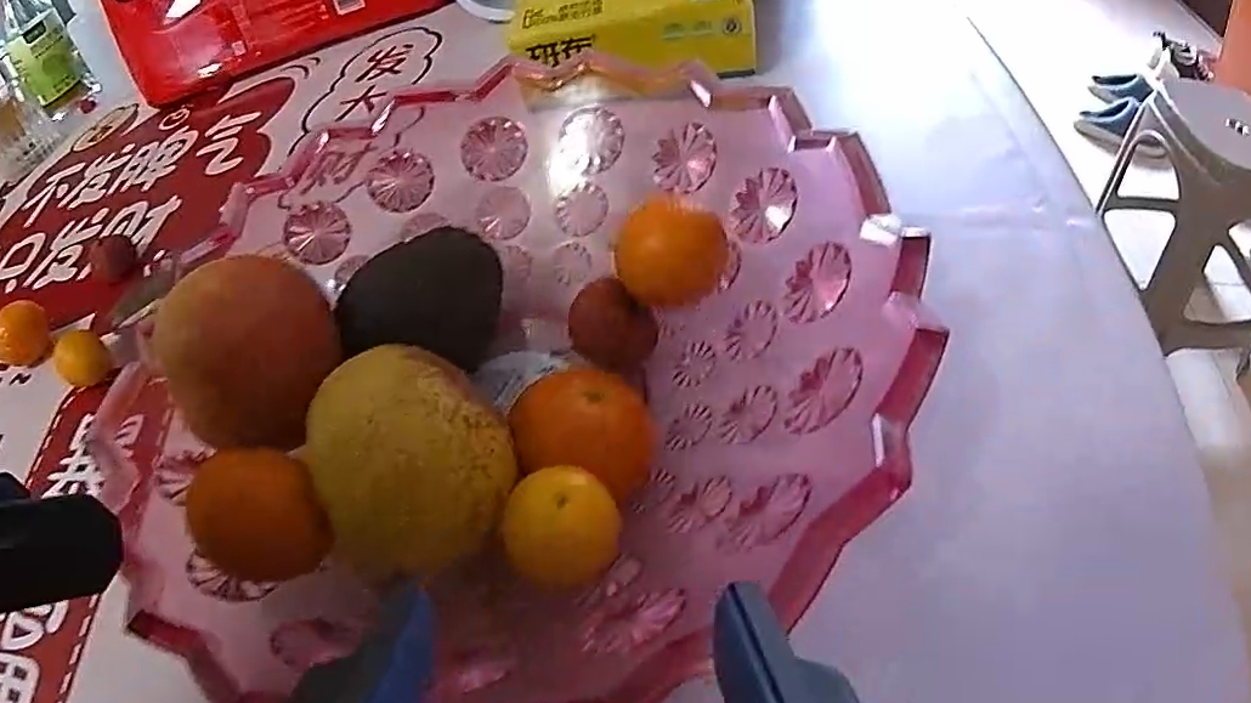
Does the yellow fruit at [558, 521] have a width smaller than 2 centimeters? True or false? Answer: False.
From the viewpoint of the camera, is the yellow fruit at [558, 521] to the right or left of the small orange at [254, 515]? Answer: Right.
